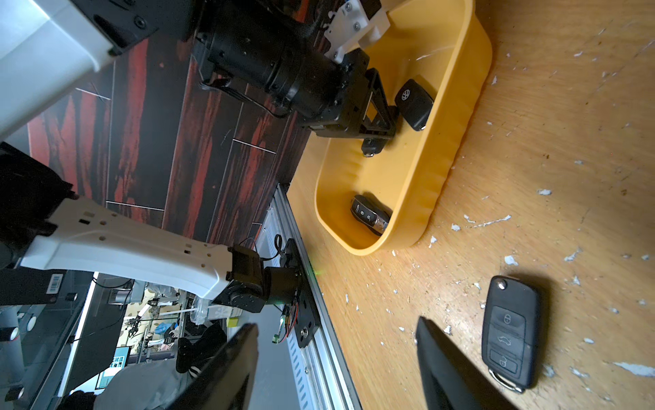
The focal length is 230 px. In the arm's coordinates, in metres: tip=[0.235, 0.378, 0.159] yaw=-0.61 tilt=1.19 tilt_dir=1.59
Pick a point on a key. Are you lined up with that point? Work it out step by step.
Key: pixel (512, 309)
Going straight down, the gripper lands at: (489, 323)
Error right in the image ~ 0.017 m
Error up in the image ~ 0.009 m
Image right, in the arm's axes = (cos(yaw), sin(yaw)) = (cos(-0.61), sin(-0.61)) = (0.820, -0.573)
Image up, in the arm's axes = (-sin(yaw), cos(yaw)) = (0.573, 0.820)
Move = error right * image right + error up * image up = 0.017 * (0.820, -0.573) + 0.009 * (0.573, 0.820) = (0.019, -0.002) m
Target = tip + move = (0.235, 0.378) + (0.019, -0.002) = (0.254, 0.376) m
Length of the move = sqrt(0.019**2 + (-0.002)**2) = 0.019 m
Lined up (within 0.02 m)? 0.019 < 0.02, so yes
